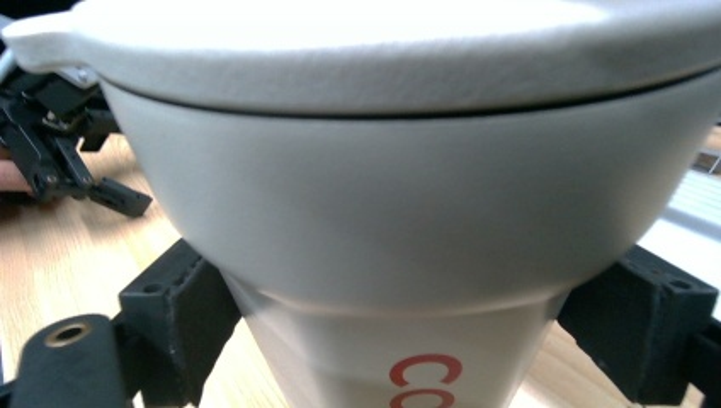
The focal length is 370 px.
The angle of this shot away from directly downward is 50 degrees.
